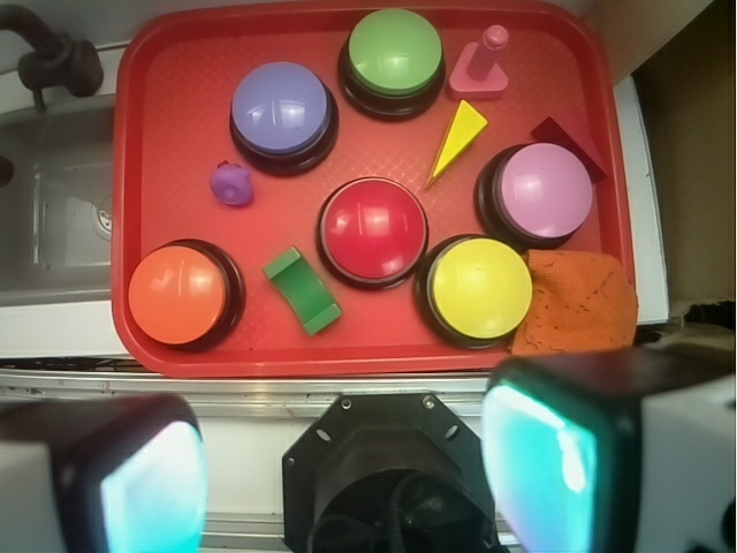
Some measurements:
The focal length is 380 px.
- Range to the dark red block seen at (569,139) in cm? Roughly is fine.
- 28 centimetres
- To pick up the central red button, how wide is it across in cm? Roughly is fine.
- 8 centimetres
- Depth comparison between the orange cloth and the red tray: which is farther?
- the red tray
- Estimate the distance from the camera to the yellow block seen at (460,136). Give it in cm. Roughly is fine.
- 28 centimetres
